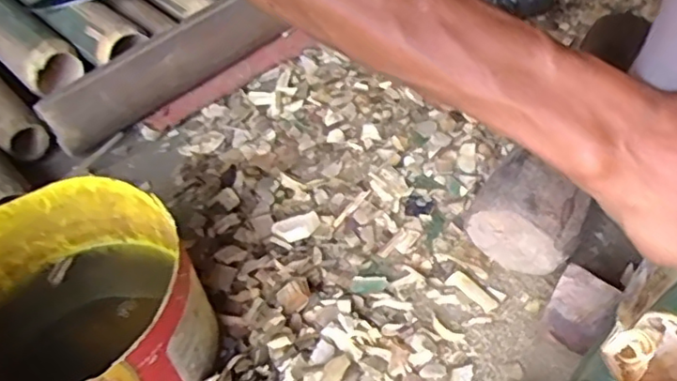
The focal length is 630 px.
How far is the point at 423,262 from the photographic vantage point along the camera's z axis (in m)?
0.451

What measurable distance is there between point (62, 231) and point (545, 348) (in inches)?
12.70

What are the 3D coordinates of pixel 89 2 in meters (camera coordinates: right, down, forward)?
(-0.239, -0.183, 0.638)

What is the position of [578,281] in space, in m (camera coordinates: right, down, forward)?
(0.147, 0.055, 0.376)

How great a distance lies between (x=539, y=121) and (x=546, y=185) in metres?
0.152

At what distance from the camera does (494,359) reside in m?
0.395

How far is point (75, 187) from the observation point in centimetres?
40.6

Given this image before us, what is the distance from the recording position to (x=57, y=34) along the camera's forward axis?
0.635 m

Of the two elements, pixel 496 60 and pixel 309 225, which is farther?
pixel 309 225

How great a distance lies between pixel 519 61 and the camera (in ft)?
0.842

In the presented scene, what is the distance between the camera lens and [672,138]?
0.253m

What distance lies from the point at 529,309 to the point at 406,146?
0.178 m

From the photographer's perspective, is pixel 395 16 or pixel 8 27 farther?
pixel 8 27

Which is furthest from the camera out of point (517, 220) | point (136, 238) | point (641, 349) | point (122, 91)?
point (122, 91)

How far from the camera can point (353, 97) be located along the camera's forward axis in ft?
1.892

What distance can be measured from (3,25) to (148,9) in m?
0.142

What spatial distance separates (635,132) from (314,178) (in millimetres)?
301

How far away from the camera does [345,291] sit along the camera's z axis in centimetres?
43.8

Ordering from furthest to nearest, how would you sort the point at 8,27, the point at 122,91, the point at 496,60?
the point at 8,27 > the point at 122,91 > the point at 496,60

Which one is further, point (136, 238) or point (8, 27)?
point (8, 27)

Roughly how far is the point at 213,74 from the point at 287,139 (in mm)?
104

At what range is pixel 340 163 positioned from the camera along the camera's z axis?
528 mm

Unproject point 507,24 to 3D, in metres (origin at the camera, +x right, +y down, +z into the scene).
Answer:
(0.071, -0.069, 0.261)
